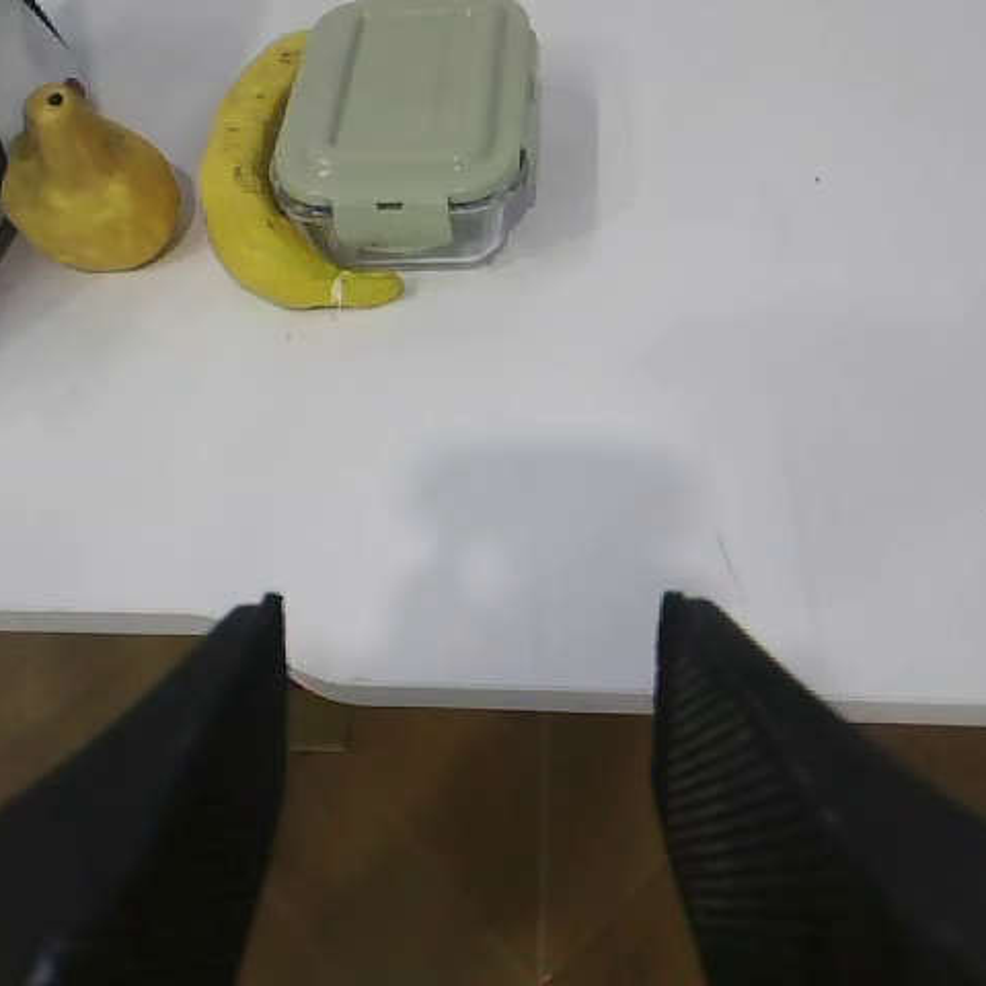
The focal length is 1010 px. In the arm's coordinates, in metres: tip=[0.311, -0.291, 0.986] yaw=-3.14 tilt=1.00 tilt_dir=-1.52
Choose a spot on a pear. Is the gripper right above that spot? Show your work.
Pear: pixel (91, 185)
Spot straight below the gripper: (515, 929)
Error right in the image ≈ -0.166 m
Error up in the image ≈ 0.283 m
Image right, in the arm's axes = (cos(yaw), sin(yaw)) = (cos(-3.14), sin(-3.14)) = (-1.000, -0.002)
Image up, in the arm's axes = (-sin(yaw), cos(yaw)) = (0.002, -1.000)
Move = error right × image right + error up × image up = -0.166 × (-1.000, -0.002) + 0.283 × (0.002, -1.000) = (0.167, -0.283) m
New position = tip + move = (0.311, -0.291) + (0.167, -0.283) = (0.478, -0.574) m
Distance to move = √(0.167² + (-0.283)²) = 0.329 m
Lined up (within 0.02 m)? 0.329 ≥ 0.02, so no
